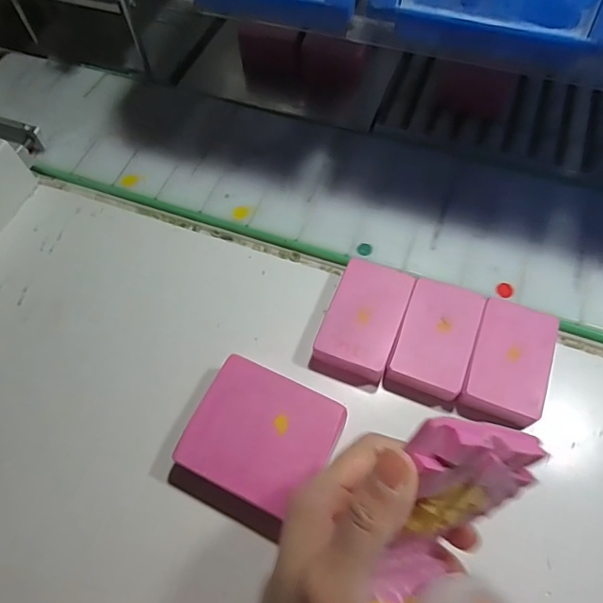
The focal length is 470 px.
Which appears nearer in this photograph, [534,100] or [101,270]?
[101,270]

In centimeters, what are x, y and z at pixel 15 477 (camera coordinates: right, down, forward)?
(-16.8, 10.3, 27.9)

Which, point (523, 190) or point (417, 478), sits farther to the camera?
point (523, 190)

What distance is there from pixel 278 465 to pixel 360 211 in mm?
185

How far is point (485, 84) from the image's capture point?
40.3 cm

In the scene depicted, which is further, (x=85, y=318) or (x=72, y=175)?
(x=72, y=175)

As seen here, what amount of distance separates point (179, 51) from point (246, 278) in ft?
0.822

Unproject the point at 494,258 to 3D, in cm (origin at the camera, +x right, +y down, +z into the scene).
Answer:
(13.1, -2.9, 32.1)

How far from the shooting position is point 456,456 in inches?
6.38

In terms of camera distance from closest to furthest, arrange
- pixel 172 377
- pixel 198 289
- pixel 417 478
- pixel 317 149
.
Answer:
pixel 417 478, pixel 172 377, pixel 198 289, pixel 317 149

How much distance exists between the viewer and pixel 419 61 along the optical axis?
0.417 metres

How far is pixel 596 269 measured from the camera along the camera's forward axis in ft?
1.029

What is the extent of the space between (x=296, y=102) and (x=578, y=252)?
0.256 meters

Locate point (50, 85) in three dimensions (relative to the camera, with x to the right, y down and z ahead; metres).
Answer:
(-0.222, -0.192, 0.420)

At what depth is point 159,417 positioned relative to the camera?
287mm

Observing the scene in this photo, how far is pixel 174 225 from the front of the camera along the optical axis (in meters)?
0.355

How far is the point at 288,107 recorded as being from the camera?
41.0 centimetres

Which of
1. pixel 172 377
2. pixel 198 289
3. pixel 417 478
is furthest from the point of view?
pixel 198 289

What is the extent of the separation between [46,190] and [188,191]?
115mm

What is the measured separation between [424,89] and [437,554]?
1.165 feet

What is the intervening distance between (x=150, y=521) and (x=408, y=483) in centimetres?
16.8

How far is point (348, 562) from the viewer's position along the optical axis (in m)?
0.157

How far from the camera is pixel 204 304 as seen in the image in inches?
12.65
